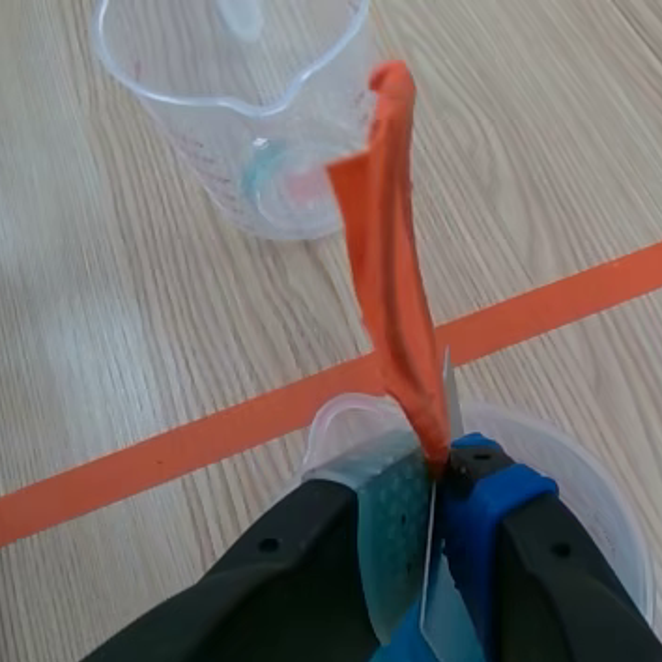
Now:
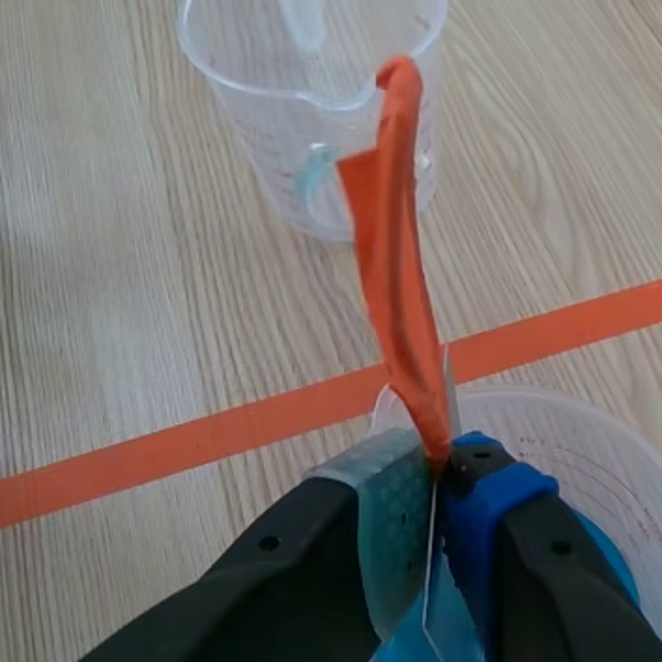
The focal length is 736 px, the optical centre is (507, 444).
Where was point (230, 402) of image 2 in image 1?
[190, 416]
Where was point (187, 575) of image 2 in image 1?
[158, 593]
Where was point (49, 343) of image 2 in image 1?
[5, 366]
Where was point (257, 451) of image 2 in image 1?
[219, 465]
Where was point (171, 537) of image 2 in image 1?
[138, 557]
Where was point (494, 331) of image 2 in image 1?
[451, 324]
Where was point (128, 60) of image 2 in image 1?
[64, 61]
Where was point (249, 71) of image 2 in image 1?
[181, 70]
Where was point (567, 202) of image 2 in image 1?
[521, 182]
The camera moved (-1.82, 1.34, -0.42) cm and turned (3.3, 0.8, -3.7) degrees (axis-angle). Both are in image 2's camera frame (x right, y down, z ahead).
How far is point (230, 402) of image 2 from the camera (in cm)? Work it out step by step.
In image 1: (190, 416)
Lens distortion: small
Without the rotation = (190, 416) rotated by (-3.3, -0.8, 3.7) degrees = (179, 438)
Disparity in x = 179 - 230 = -51 px
Pixels from centre = 179 - 507 = -328 px
Depth = (focal length × move right - pixels from centre × move ahead) / disparity = (736 × (-1.82) - (-328) × (-0.42)) / (-51) = (-1339.52 - 137.76) / (-51) = -1477.28 / (-51) = 29.0 cm
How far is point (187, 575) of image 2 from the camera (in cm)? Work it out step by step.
In image 1: (158, 593)
Lens distortion: small
Without the rotation = (158, 593) rotated by (-3.3, -0.8, 3.7) degrees = (130, 615)
Disparity in x = 130 - 187 = -57 px
Pixels from centre = 130 - 507 = -377 px
Depth = (focal length × move right - pixels from centre × move ahead) / disparity = (736 × (-1.82) - (-377) × (-0.42)) / (-57) = (-1339.52 - 158.34) / (-57) = -1497.86 / (-57) = 26.3 cm
